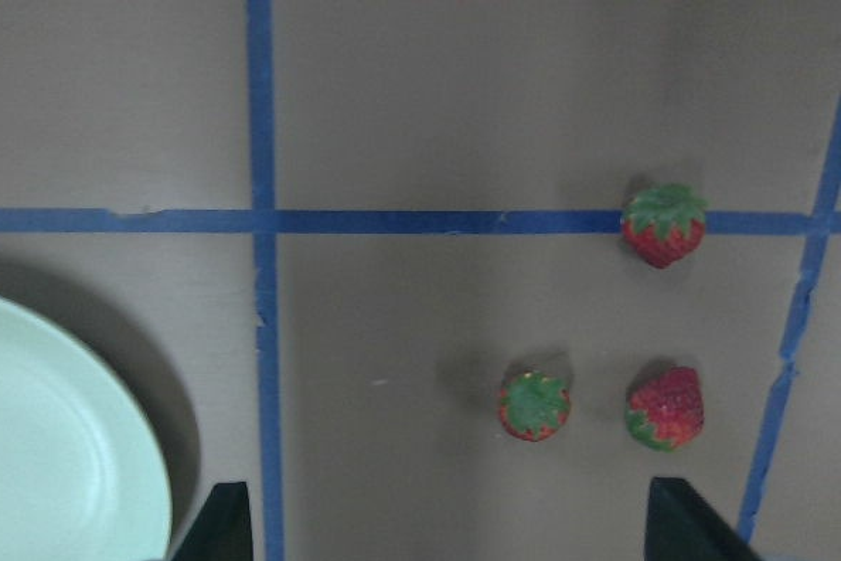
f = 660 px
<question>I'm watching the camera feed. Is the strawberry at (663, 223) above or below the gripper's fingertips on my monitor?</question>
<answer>above</answer>
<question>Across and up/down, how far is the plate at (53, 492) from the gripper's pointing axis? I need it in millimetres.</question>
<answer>left 175 millimetres, down 62 millimetres</answer>
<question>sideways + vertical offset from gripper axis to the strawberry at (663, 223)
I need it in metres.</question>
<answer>right 0.087 metres, up 0.062 metres</answer>
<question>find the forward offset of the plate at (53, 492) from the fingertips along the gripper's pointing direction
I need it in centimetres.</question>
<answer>13.3 centimetres</answer>
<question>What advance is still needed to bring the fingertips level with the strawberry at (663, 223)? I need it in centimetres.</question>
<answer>11.2 centimetres</answer>
